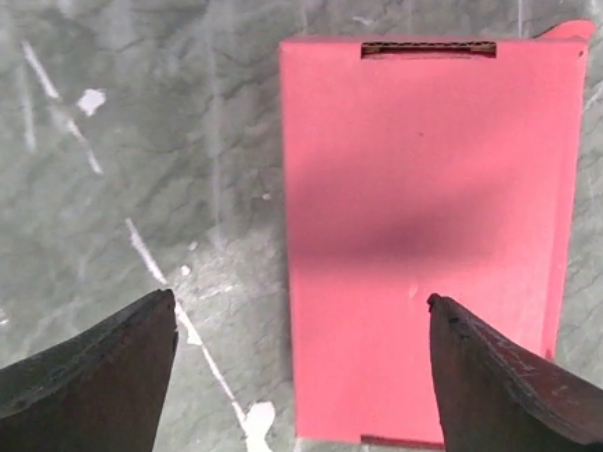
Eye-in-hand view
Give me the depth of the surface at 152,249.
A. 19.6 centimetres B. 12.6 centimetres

A

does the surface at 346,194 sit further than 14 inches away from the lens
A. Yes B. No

B

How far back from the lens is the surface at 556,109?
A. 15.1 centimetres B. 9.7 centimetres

A

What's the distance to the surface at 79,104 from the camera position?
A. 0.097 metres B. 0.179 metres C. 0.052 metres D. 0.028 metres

B

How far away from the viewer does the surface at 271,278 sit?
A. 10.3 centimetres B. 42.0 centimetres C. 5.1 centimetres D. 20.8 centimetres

D

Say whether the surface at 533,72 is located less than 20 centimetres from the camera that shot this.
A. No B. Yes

B

